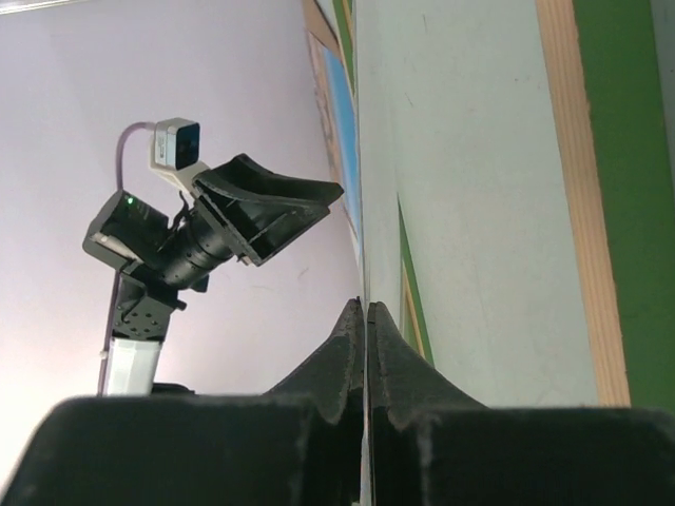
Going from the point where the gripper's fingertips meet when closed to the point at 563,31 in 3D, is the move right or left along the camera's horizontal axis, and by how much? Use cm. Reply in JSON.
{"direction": "right", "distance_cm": 4.9}

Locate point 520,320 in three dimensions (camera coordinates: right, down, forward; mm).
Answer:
(92, 34, 221)

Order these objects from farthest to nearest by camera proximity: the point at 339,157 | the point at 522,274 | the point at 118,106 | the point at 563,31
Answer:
the point at 118,106 → the point at 339,157 → the point at 522,274 → the point at 563,31

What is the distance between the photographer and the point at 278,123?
92.3 cm

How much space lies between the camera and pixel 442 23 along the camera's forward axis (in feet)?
0.751

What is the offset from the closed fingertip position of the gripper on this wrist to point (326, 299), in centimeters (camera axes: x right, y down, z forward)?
(-3.3, 9.1, 90.6)

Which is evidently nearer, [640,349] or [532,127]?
[640,349]

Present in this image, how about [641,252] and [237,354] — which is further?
[237,354]

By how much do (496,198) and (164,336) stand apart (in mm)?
433

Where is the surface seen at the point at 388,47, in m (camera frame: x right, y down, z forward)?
(0.038, -0.150, 0.331)

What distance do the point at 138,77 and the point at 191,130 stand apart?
1.696ft

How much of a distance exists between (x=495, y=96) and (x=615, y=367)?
0.122 meters

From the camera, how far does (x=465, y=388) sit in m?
0.351

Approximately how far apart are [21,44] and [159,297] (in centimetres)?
63.1

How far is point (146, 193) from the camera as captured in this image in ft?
3.020

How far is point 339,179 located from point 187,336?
19.36 inches

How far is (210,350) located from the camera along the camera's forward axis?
1048 mm

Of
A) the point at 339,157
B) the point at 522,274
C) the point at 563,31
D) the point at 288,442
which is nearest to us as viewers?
the point at 288,442

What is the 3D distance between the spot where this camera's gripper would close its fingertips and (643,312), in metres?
0.080

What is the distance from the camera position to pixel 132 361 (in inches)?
21.09

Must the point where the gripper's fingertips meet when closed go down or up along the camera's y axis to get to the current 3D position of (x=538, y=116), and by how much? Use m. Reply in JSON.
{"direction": "up", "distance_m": 0.068}

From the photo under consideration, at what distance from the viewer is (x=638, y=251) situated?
0.371ft

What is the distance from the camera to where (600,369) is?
129 millimetres

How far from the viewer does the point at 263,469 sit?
3.0 centimetres

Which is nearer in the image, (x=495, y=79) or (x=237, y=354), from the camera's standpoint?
(x=495, y=79)

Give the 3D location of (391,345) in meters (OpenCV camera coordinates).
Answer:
(0.012, 0.020, 0.100)

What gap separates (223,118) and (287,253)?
30.5cm
